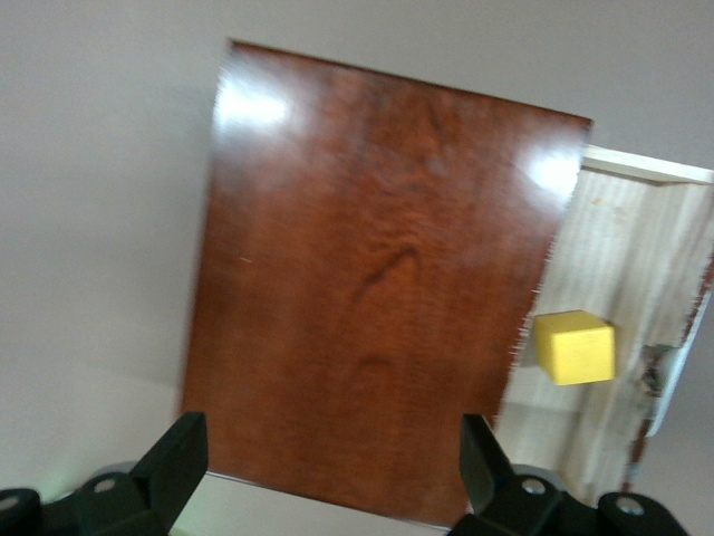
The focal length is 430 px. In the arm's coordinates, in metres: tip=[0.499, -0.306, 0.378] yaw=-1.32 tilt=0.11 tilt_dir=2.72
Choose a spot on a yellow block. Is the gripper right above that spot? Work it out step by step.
Yellow block: at (573, 341)
Spot straight below the gripper: (361, 316)
Error right in the image ≈ 0.176 m
Error up in the image ≈ -0.034 m
Image right, in the arm's axes = (cos(yaw), sin(yaw)) = (cos(-1.32), sin(-1.32)) = (0.248, -0.969)
Image up, in the arm's axes = (-sin(yaw), cos(yaw)) = (0.969, 0.248)
Move = error right × image right + error up × image up = 0.176 × (0.248, -0.969) + (-0.034) × (0.969, 0.248) = (0.011, -0.179) m
Goal = tip + move = (0.499, -0.306) + (0.011, -0.179) = (0.510, -0.485) m
Distance to move = √(0.011² + (-0.179)²) = 0.179 m
Lined up (within 0.02 m)? 0.179 ≥ 0.02, so no
